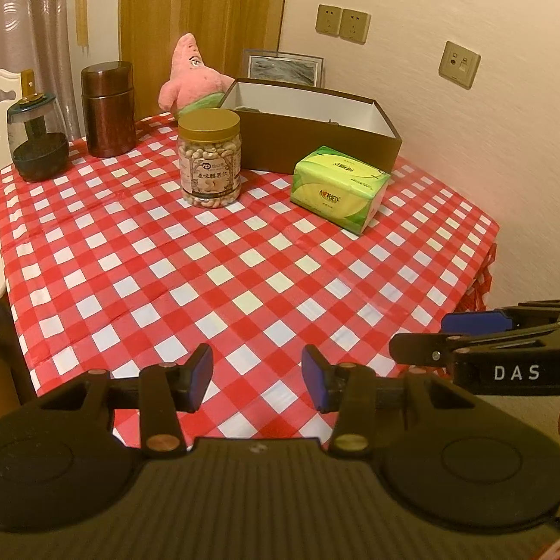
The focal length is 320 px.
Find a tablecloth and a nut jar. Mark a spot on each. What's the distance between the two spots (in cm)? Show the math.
Tablecloth: at (223, 267), depth ≈ 42.3 cm
Nut jar: at (210, 162), depth ≈ 44.5 cm
Difference in the image plane ≈ 15.6 cm
Depth difference = 44.5 - 42.3 = 2.2 cm
Distance = √(difference in the image plane² + depth difference²) = √(15.6² + 2.2²) = 15.8 cm
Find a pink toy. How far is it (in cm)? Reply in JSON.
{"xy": [191, 73], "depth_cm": 63.3}
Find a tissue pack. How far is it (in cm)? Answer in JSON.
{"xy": [339, 188], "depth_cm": 45.4}
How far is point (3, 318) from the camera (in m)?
1.06
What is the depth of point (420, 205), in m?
0.58
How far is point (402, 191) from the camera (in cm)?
60.6
